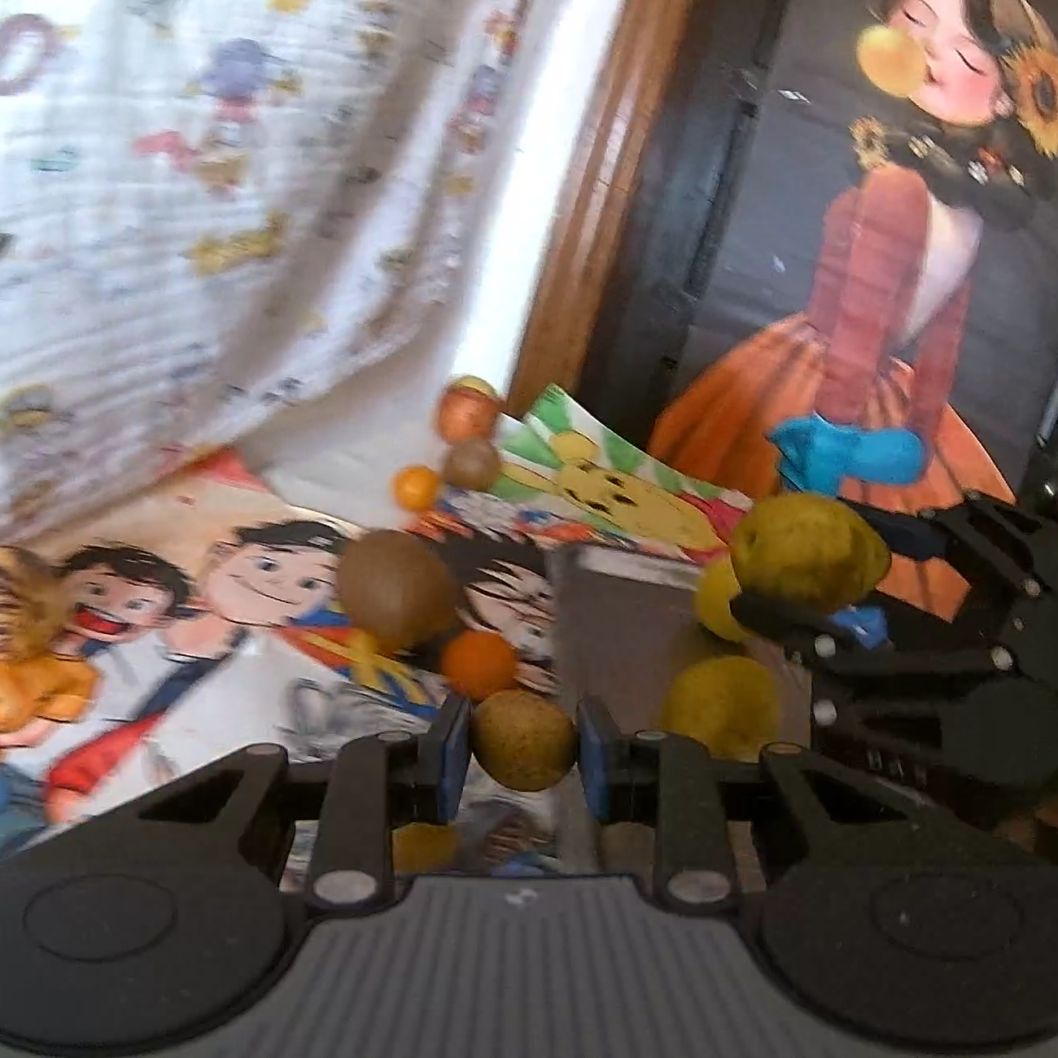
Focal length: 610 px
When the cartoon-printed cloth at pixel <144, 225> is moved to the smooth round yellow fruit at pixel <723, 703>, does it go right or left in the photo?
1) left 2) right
2
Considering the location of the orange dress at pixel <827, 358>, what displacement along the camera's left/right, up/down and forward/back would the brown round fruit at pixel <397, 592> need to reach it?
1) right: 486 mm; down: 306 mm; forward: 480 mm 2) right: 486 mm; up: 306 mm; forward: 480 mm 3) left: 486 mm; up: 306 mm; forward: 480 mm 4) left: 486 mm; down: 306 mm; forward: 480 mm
2
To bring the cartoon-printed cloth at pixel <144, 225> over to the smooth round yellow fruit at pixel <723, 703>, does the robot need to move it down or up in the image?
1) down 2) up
1
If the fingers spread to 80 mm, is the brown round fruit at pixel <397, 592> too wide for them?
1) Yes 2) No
2
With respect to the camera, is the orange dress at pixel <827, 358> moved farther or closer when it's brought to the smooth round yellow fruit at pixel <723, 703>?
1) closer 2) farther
1
